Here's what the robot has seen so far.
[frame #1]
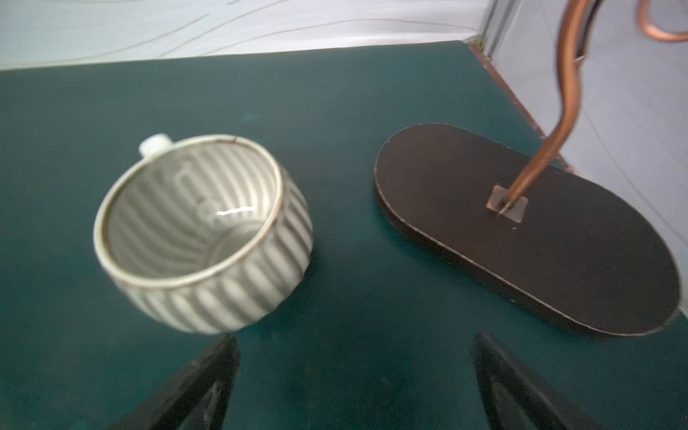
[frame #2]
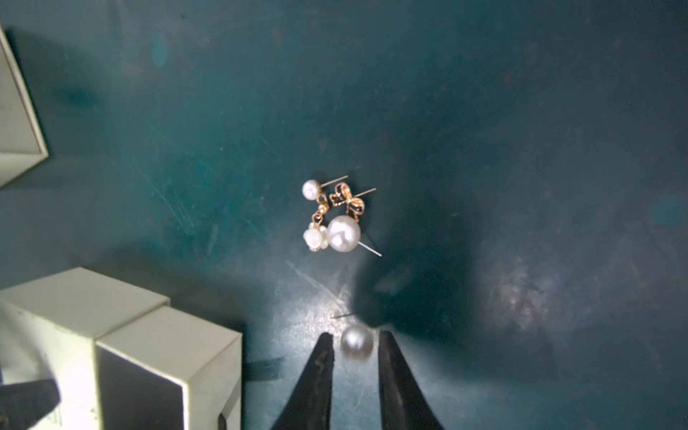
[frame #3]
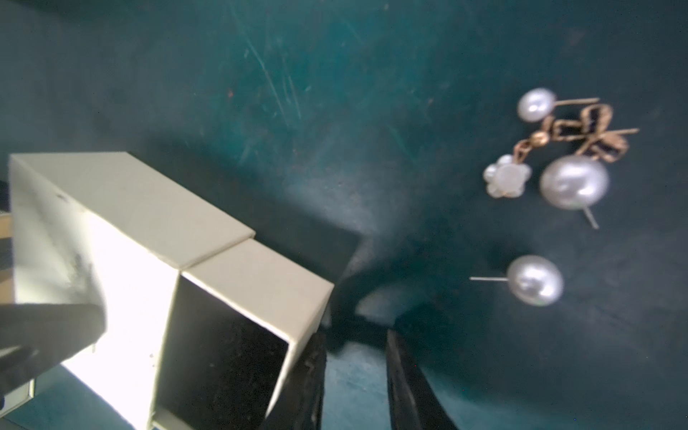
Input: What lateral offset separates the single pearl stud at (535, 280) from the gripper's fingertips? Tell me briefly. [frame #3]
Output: Around 57 millimeters right.
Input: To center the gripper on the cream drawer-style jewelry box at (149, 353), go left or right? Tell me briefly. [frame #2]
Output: Left!
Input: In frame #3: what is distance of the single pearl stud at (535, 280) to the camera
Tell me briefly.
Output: Depth: 73 millimeters.
